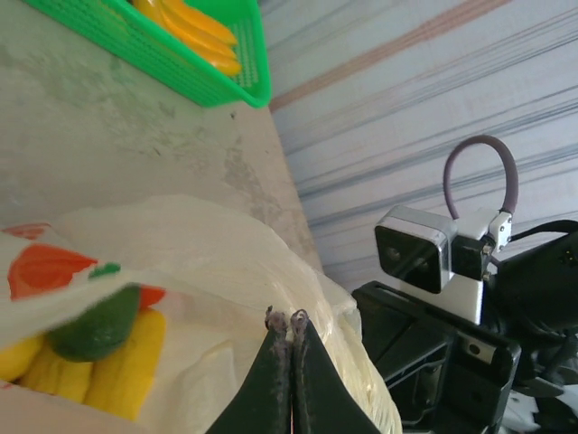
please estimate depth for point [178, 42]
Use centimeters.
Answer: Roughly 39 centimeters
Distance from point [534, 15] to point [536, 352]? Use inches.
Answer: Roughly 24 inches
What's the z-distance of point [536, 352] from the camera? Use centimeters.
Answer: Roughly 26 centimeters
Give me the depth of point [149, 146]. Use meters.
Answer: Roughly 0.45 meters
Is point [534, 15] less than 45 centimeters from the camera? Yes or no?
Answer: No
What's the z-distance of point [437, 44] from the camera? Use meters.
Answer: Roughly 0.66 meters
